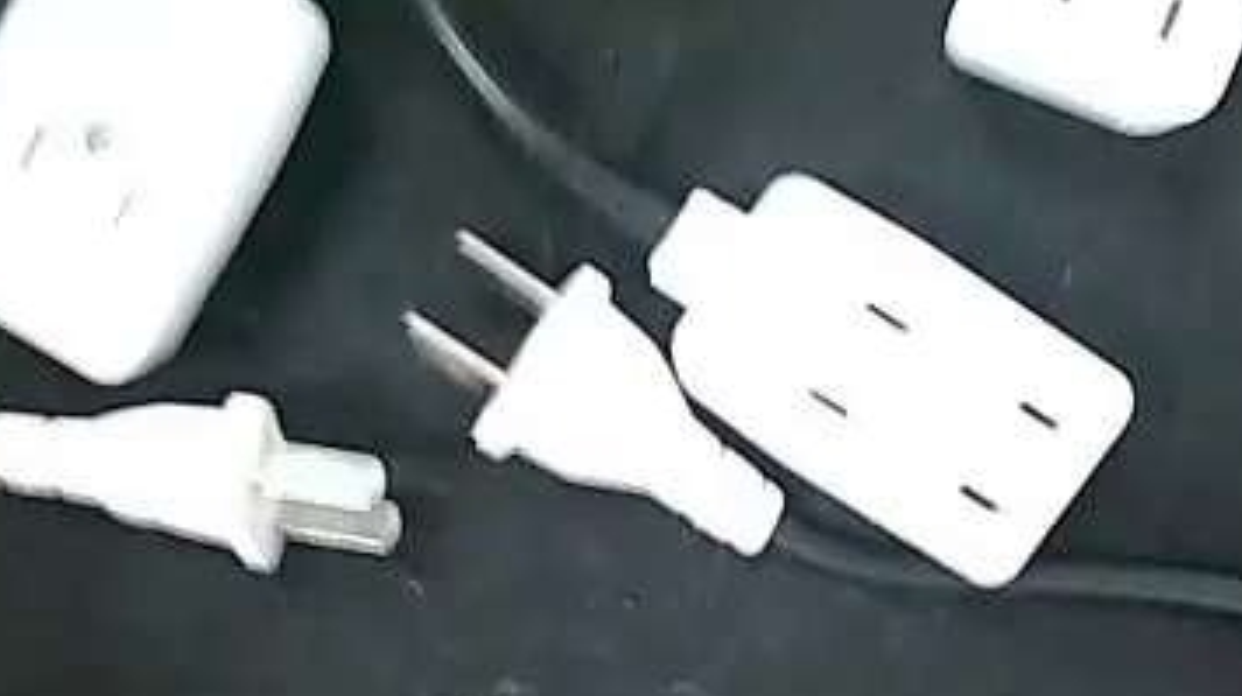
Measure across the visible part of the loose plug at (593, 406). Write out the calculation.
Actual size: about 2.1 cm
Edge pixels: (528, 459), (659, 354)
Size in the image = sqrt((659 - 528)^2 + (459 - 354)^2) = 168 px
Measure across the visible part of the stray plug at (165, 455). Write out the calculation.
Actual size: about 4.8 cm
Edge pixels: (30, 413), (401, 529)
Size in the image = sqrt((401 - 30)^2 + (529 - 413)^2) = 389 px
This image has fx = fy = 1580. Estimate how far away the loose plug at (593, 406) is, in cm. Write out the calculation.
Distance from the camera = focal length * actual size / size in the image = 1580 * 2.1 / 168 = 19.8 cm
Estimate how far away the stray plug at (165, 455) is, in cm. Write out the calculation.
Distance from the camera = focal length * actual size / size in the image = 1580 * 4.8 / 389 = 19.5 cm
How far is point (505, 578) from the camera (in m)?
0.207
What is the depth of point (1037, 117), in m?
0.195
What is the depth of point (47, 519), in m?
0.206
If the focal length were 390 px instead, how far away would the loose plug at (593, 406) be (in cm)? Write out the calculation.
Distance from the camera = focal length * actual size / size in the image = 390 * 2.1 / 168 = 4.9 cm
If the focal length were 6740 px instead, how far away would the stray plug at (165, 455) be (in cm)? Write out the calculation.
Distance from the camera = focal length * actual size / size in the image = 6740 * 4.8 / 389 = 83.2 cm
